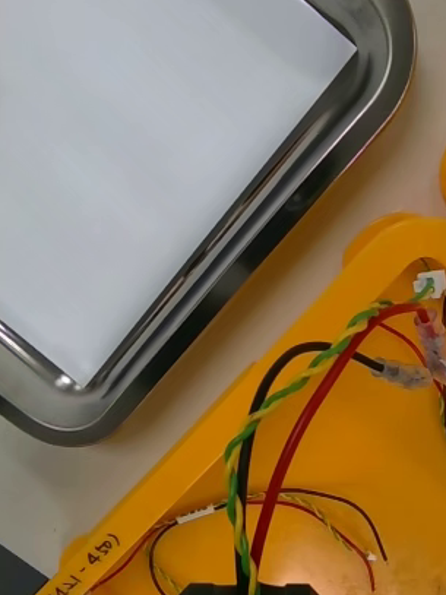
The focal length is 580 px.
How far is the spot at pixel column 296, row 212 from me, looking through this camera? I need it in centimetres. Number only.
23.9

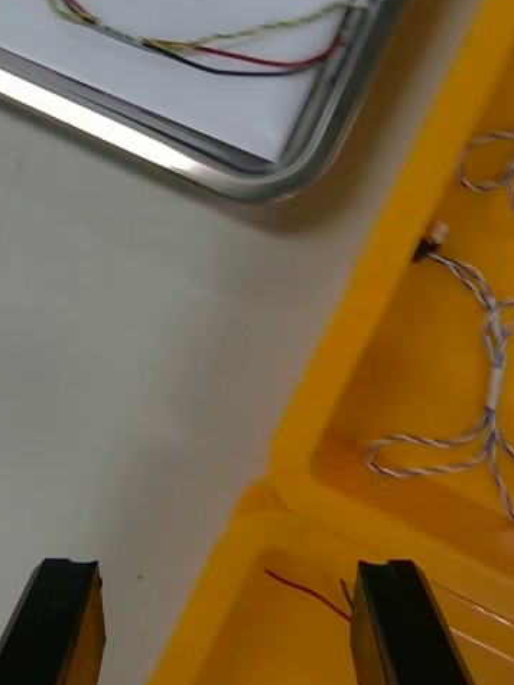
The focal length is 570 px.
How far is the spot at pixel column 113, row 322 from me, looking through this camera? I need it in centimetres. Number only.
28.6

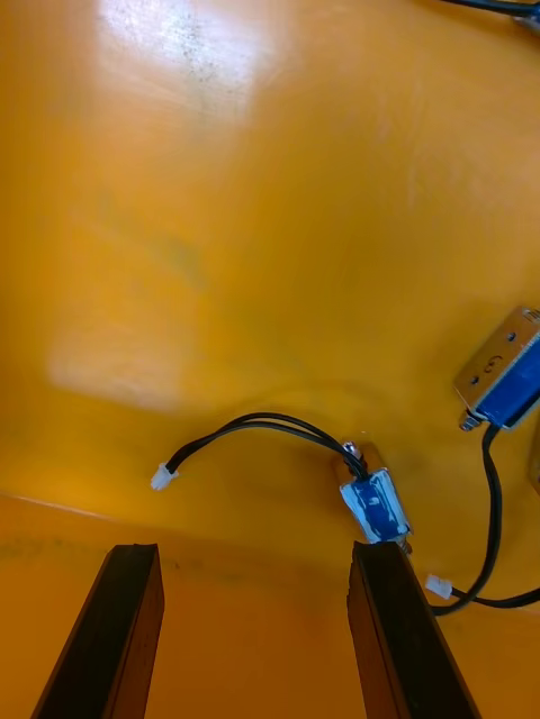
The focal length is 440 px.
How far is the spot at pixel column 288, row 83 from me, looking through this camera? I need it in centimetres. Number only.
9.7

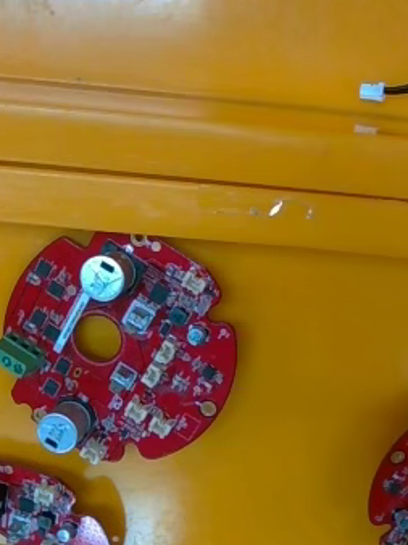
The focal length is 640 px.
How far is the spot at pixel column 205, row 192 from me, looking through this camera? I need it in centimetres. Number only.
17.2

